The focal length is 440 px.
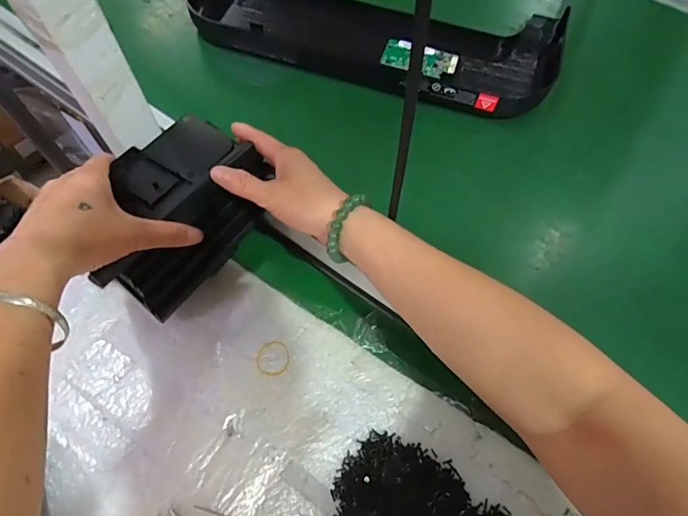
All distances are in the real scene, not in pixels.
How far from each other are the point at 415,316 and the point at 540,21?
1.643 feet

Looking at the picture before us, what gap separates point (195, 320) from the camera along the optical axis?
421 mm

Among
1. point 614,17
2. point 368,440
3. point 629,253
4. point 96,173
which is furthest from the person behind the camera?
point 614,17

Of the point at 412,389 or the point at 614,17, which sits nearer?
the point at 412,389

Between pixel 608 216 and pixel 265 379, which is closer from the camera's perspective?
pixel 265 379

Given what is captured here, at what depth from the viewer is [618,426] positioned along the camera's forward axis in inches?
9.56

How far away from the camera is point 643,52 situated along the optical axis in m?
0.672

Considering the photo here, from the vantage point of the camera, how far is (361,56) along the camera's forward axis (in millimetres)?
573

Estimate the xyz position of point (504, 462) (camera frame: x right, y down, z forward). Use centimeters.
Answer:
(13.5, 17.2, 37.3)

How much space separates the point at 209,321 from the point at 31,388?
212mm

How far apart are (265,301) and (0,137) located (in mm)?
1353

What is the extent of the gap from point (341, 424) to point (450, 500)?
10.5 cm

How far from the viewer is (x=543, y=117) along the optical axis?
55.0cm

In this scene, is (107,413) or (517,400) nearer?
(517,400)

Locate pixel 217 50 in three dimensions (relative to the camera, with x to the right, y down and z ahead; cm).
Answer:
(-17.0, -27.9, 59.7)

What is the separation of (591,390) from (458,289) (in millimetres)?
100

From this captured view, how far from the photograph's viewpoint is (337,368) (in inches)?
15.86

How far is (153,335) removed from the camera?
1.351ft

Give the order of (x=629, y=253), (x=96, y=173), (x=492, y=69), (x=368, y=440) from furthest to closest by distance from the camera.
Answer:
(x=492, y=69), (x=629, y=253), (x=368, y=440), (x=96, y=173)

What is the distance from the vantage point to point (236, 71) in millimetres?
577

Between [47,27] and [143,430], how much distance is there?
31.1 centimetres

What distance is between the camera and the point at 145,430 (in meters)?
0.377

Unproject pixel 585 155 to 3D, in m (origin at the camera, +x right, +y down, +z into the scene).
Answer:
(0.296, -0.125, 0.544)
